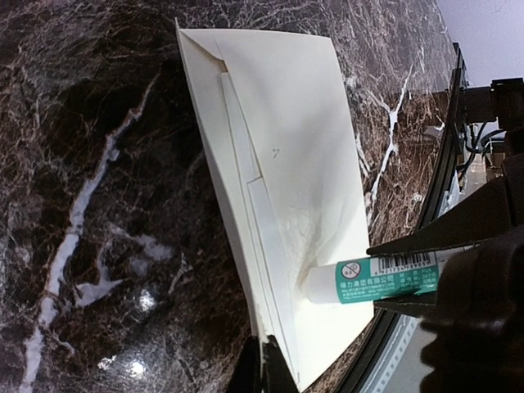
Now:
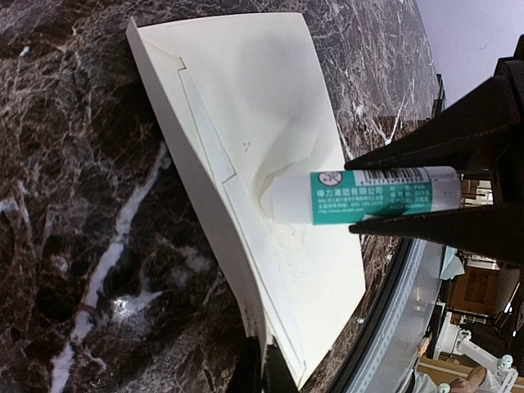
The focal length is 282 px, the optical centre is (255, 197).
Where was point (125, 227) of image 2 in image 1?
[78, 218]
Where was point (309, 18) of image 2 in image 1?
out of view
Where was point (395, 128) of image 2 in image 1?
[402, 99]
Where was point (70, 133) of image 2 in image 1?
[22, 139]
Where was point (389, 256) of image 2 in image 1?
hidden
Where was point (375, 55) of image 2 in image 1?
[368, 23]
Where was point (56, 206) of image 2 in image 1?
[15, 204]
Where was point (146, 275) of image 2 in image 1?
[104, 264]
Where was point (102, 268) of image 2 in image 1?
[61, 258]
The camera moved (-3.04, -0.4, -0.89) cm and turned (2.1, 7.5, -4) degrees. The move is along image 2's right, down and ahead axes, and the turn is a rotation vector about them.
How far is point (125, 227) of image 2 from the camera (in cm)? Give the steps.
Match in image 1: (78, 218)
Lens distortion: too large to triangulate
Estimated depth: about 8.5 cm
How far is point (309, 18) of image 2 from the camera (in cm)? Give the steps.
Match in image 1: out of view, so can't triangulate
Estimated depth: about 14.7 cm
